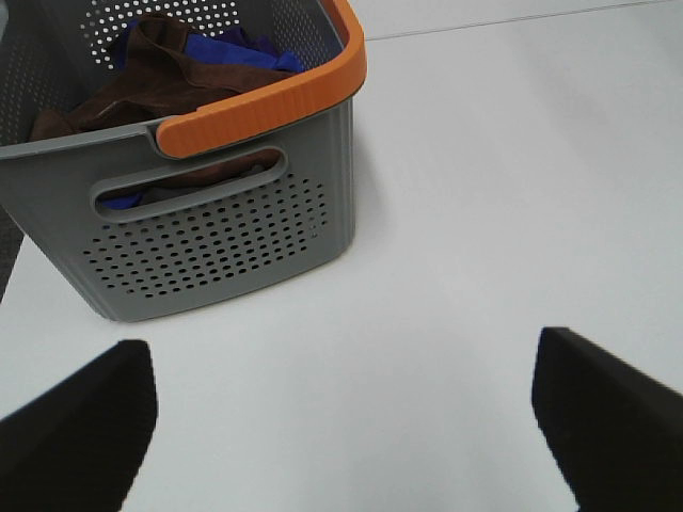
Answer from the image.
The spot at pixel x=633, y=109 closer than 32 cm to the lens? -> No.
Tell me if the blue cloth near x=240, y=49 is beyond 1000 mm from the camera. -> No.
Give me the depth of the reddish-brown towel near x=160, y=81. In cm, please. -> The depth is 56.0 cm.
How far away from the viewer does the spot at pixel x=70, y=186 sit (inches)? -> Looks like 12.0 in.
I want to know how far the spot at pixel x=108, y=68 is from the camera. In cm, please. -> The camera is 61.2 cm from the spot at pixel x=108, y=68.
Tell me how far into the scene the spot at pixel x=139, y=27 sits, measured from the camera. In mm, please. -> 549 mm, roughly.
